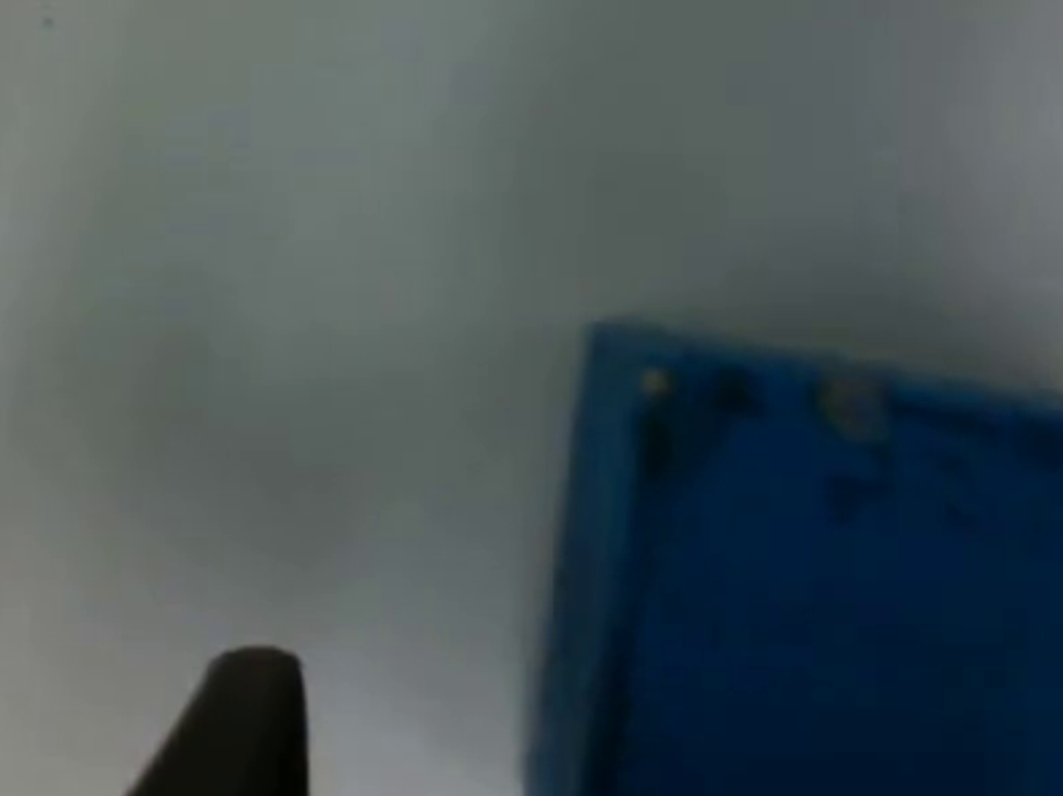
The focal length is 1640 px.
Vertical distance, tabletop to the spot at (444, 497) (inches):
0.0
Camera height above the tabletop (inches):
6.8
